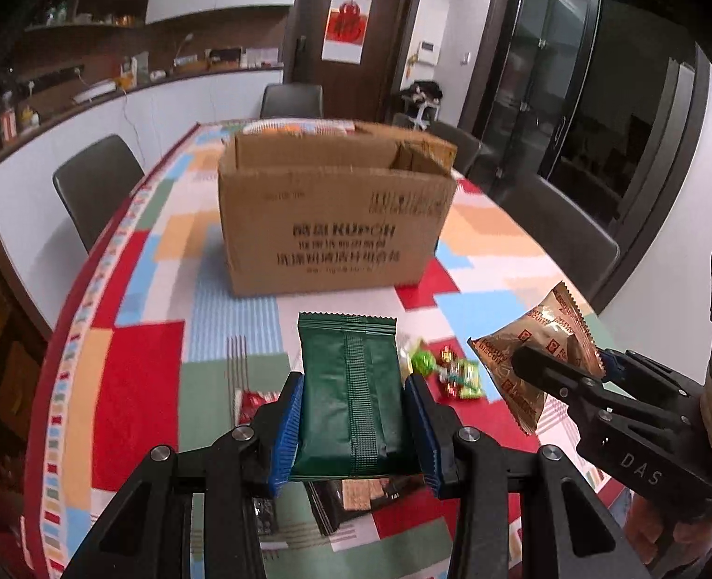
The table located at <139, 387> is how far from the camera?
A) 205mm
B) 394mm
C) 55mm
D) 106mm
A)
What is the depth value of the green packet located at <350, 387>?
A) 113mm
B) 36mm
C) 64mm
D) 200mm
A)
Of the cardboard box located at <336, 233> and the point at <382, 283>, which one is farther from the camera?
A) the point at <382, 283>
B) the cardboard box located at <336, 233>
A)
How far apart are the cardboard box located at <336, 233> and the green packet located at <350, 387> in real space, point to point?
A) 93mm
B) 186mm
B)
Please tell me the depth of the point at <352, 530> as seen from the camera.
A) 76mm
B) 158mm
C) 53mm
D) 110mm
B)
